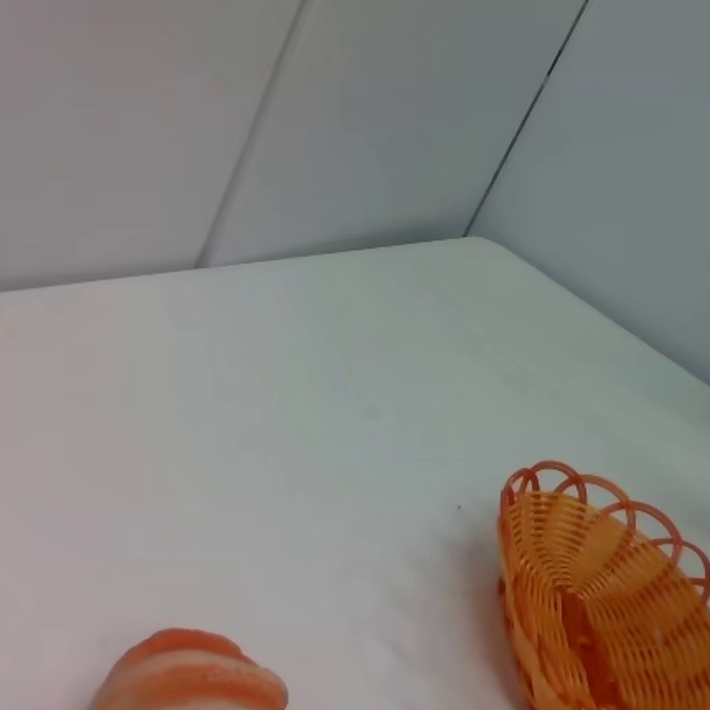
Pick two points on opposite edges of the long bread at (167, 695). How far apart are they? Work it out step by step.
True size ≈ 5.5 cm
Opposite edges: (94, 695), (287, 695)
Apparent size = 287 - 94 = 193 px
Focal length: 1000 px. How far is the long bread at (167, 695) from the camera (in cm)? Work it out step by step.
Depth = focal length · true size / apparent size = 1000 · 5.5 / 193 = 28.5 cm
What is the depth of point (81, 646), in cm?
33.8
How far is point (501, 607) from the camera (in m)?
0.465
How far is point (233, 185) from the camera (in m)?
0.595
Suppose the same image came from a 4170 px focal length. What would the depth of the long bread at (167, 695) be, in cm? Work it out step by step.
Depth = focal length · true size / apparent size = 4170 · 5.5 / 193 = 118.8 cm
